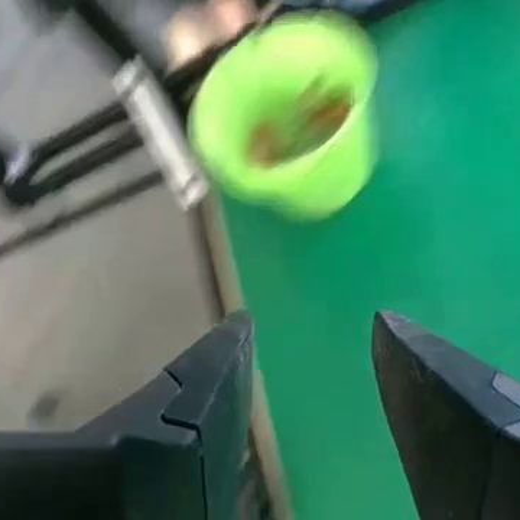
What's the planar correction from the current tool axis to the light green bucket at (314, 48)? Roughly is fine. Right 2 centimetres, up 8 centimetres.
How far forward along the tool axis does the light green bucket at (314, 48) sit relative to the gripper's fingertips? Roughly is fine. Approximately 34 centimetres.
